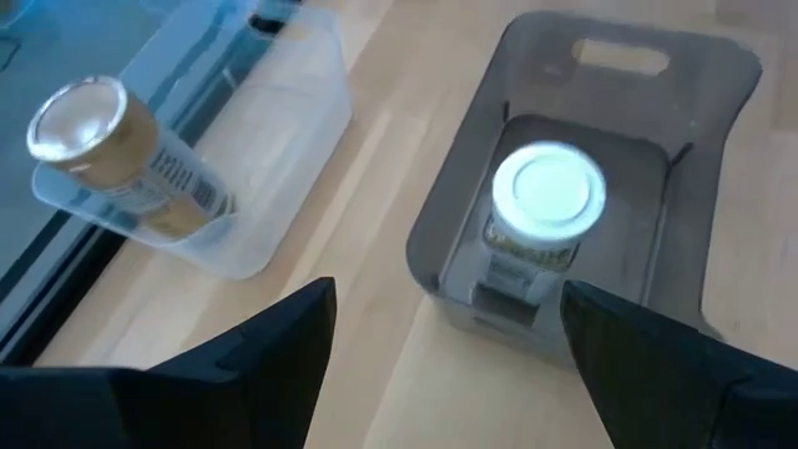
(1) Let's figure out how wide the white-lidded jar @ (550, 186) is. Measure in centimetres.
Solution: about 4 centimetres
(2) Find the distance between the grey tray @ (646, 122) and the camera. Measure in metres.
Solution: about 0.28 metres
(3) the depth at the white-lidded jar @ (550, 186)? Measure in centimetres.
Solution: about 17 centimetres
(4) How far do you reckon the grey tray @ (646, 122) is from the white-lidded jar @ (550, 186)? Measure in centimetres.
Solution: about 17 centimetres
